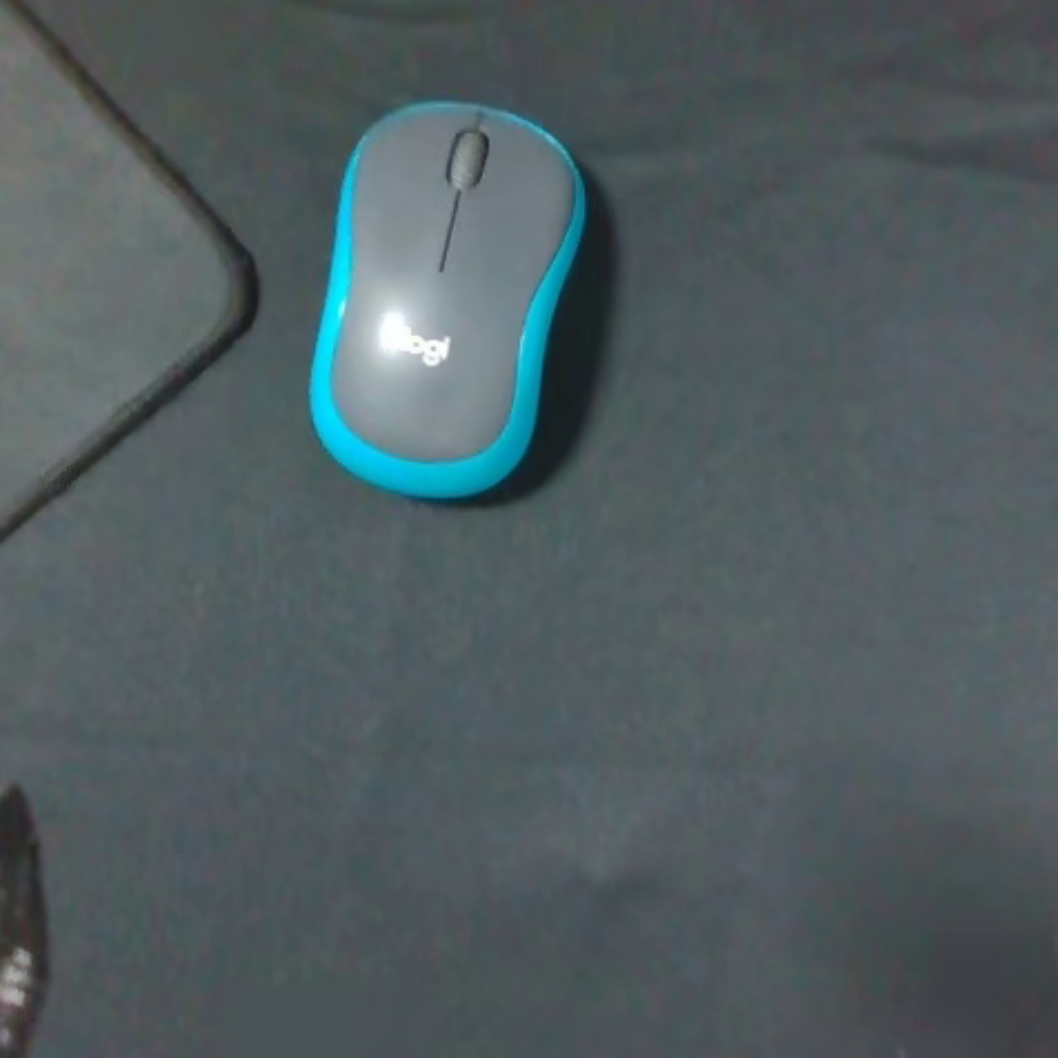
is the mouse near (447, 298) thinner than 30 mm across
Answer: No
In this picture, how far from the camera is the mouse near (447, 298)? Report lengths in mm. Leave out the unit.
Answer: 307
